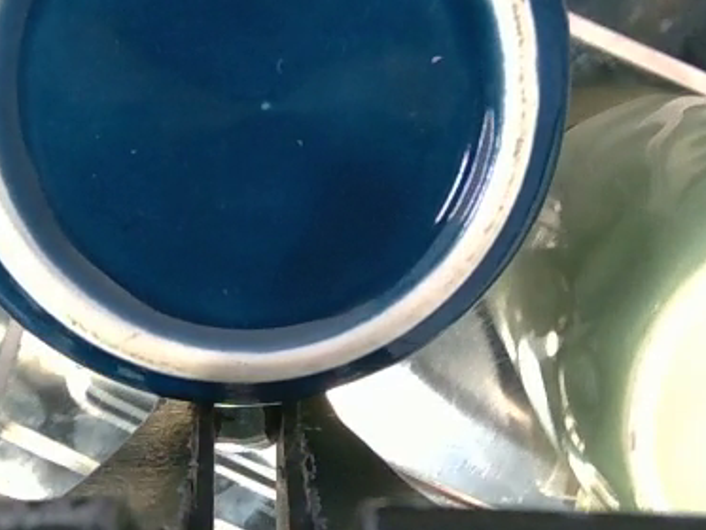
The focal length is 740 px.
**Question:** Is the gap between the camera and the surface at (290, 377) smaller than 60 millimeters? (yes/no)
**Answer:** no

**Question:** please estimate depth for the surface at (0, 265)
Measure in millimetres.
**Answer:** 85

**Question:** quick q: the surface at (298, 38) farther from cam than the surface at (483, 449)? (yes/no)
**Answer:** no

